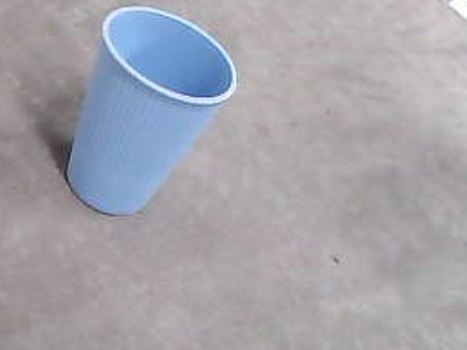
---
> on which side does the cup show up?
Left
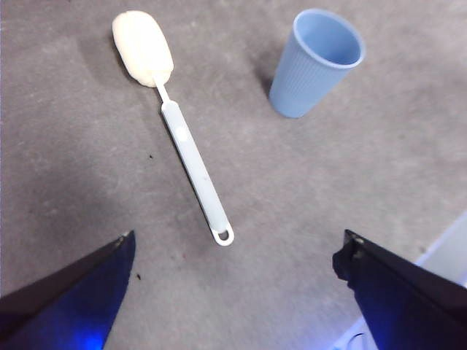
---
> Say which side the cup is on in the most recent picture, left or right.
Right
